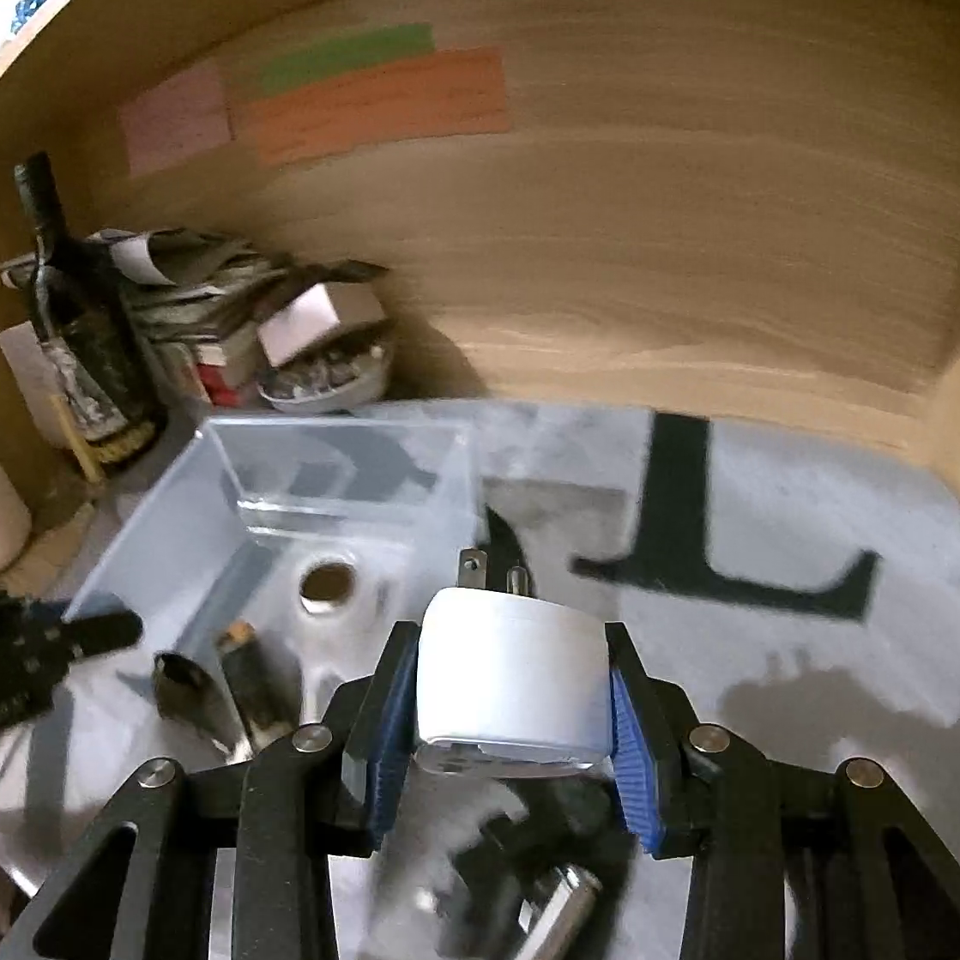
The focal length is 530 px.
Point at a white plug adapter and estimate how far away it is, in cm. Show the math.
Position in the image: (511, 672)
Edges: (417, 681), (610, 681)
Span in the image = 610 - 417 = 193 px
Actual span ~ 3.7 cm
Depth = focal length * actual span / span in the image = 530 * 3.7 / 193 = 10.2 cm
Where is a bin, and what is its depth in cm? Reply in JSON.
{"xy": [348, 474], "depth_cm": 27.7}
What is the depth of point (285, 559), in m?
0.29
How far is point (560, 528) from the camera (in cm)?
29.2
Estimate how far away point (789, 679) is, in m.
0.21
